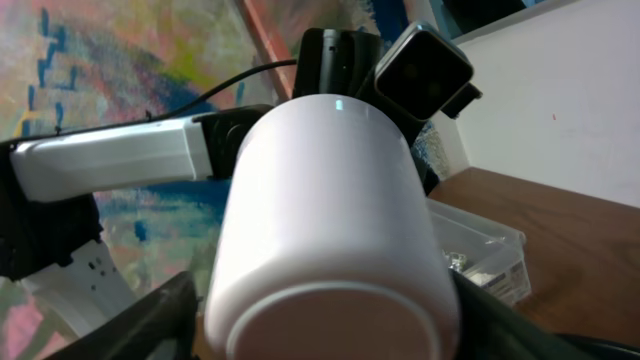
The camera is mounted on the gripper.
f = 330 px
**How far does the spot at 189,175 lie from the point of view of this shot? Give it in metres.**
0.286 metres.

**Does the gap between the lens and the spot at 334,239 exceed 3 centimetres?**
Yes.

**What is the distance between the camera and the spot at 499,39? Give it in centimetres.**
67.9 centimetres.

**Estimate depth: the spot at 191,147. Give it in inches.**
10.9 inches.

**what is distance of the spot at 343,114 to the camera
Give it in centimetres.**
10.7 centimetres.

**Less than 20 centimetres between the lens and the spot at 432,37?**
Yes.

